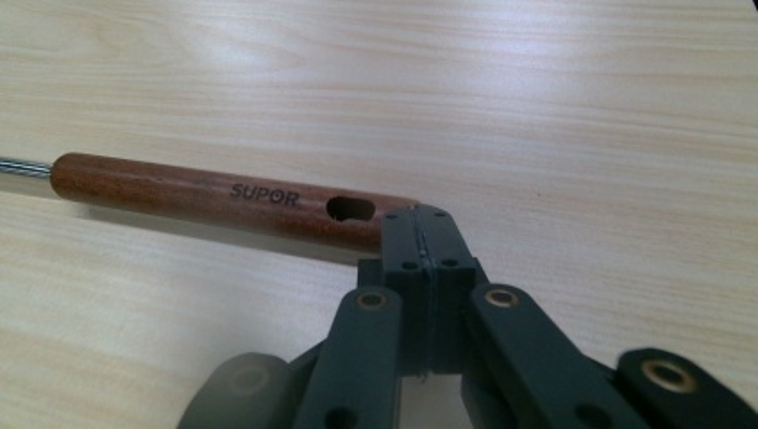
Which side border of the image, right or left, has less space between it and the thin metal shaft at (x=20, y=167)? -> Left
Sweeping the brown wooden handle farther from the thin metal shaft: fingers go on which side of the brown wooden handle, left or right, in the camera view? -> Left
